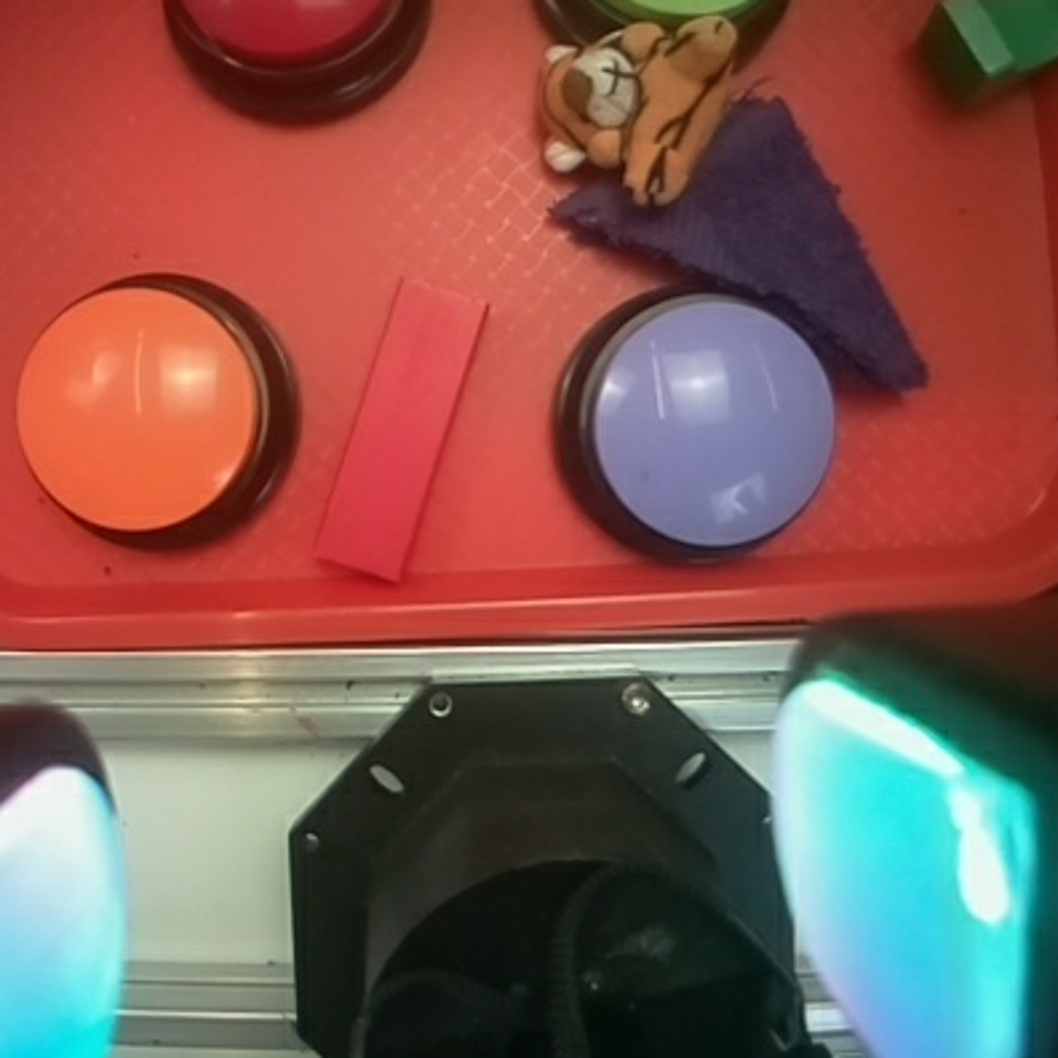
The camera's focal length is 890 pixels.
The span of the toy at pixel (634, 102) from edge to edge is 5.5 cm.
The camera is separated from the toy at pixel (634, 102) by 26.2 cm.
